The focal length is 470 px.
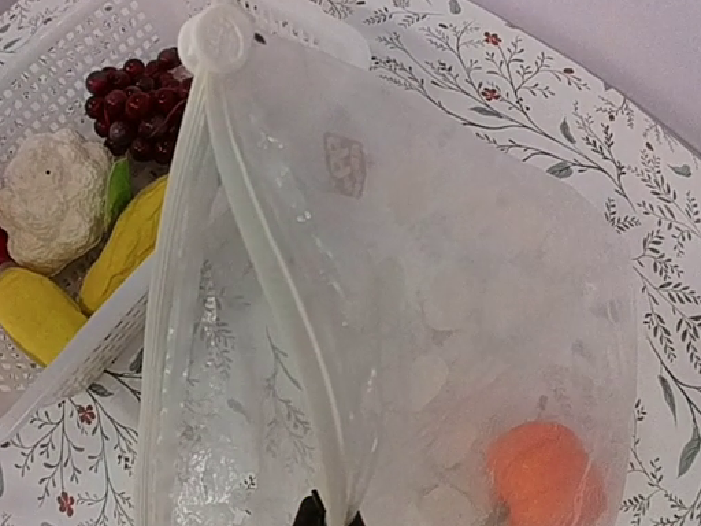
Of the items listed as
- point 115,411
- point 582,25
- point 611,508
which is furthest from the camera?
point 582,25

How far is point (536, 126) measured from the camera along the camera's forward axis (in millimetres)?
365

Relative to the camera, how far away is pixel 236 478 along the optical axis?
0.911 feet

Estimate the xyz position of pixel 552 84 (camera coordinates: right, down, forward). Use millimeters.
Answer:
(187, -164, 382)

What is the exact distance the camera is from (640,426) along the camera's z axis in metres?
0.28

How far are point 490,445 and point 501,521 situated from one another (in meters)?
0.05

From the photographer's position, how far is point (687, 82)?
0.33m

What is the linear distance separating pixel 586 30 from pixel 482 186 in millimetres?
208

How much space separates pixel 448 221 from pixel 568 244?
0.311ft

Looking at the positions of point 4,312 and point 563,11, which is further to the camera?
point 563,11

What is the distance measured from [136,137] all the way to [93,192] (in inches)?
2.16

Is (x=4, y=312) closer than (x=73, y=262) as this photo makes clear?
Yes

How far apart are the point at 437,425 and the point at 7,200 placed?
34.7 cm

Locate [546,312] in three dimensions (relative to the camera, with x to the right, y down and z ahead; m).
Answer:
(0.138, 0.034, 0.308)

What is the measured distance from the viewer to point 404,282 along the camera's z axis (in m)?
0.32

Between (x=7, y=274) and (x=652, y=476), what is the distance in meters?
0.48

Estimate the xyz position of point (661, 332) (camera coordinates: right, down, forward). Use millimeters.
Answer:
(238, 51, 299)

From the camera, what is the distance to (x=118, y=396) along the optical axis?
0.30 metres

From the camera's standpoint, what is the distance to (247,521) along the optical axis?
0.27m

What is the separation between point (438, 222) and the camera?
0.34m

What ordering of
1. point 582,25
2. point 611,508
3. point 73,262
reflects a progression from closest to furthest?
point 611,508
point 73,262
point 582,25

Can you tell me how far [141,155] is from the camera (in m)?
0.32

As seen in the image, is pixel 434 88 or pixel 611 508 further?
pixel 434 88
